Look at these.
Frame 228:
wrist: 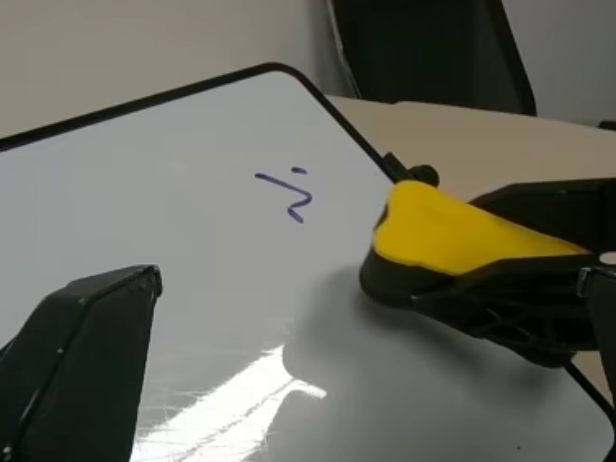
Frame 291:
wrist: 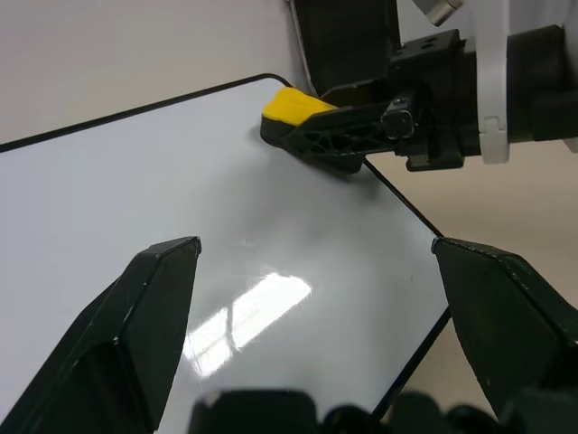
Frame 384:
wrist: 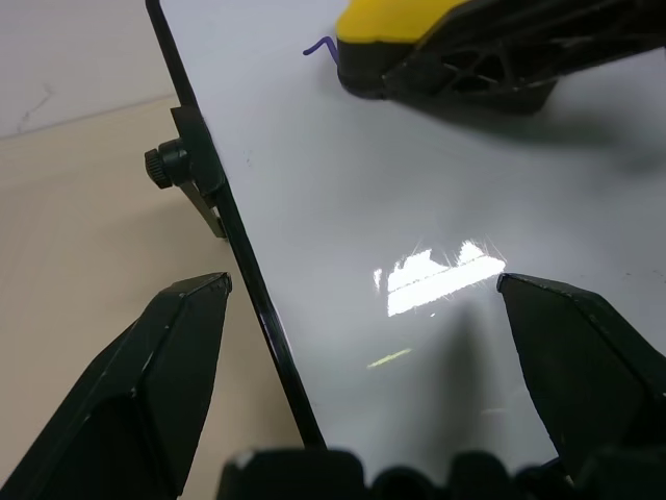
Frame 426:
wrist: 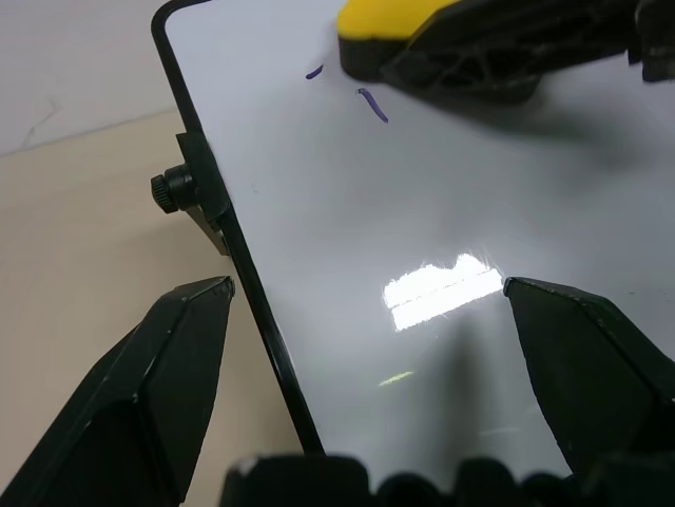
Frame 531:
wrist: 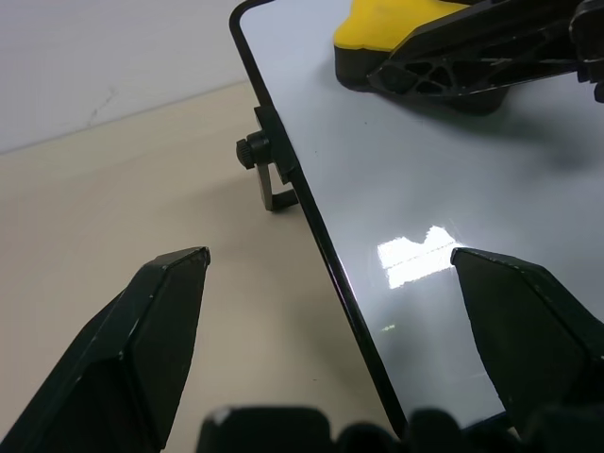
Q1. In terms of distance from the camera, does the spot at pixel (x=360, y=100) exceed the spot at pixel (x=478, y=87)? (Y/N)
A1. Y

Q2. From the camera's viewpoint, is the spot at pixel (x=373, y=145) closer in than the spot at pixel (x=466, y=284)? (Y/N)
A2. N

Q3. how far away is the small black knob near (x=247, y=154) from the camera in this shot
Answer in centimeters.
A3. 14.3cm

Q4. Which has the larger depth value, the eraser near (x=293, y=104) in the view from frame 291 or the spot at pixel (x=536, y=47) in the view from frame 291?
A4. the eraser near (x=293, y=104) in the view from frame 291

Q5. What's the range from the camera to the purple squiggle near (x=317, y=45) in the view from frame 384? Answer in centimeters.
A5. 14.4cm

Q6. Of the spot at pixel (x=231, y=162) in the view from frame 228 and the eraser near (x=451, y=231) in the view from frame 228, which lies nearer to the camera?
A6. the eraser near (x=451, y=231) in the view from frame 228

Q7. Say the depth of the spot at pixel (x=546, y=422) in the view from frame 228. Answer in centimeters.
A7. 20.2cm

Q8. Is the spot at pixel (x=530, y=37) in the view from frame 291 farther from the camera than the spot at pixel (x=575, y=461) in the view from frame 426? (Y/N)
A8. Y

